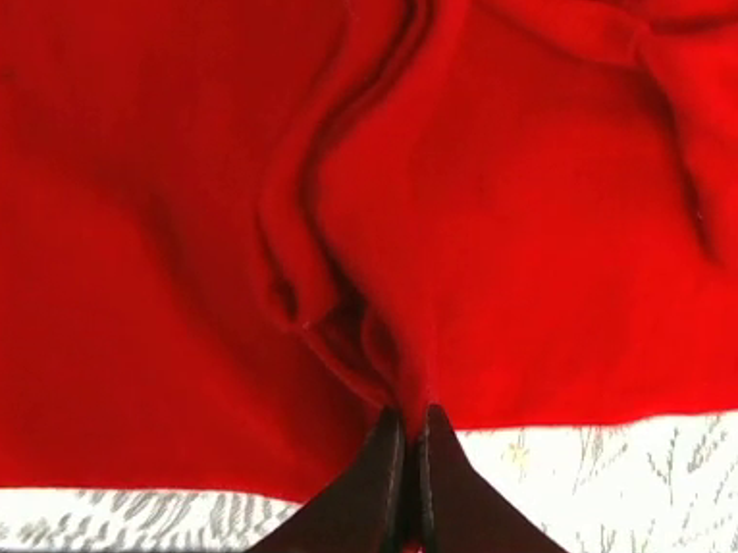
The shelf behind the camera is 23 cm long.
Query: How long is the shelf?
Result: The shelf is 23 cm long.
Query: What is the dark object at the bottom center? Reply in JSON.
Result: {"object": "gripper fingers"}
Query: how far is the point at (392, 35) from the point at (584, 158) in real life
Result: roughly 63 mm
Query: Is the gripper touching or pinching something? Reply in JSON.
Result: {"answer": true}
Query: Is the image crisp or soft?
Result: The image is rather soft, with little fine detail visible.
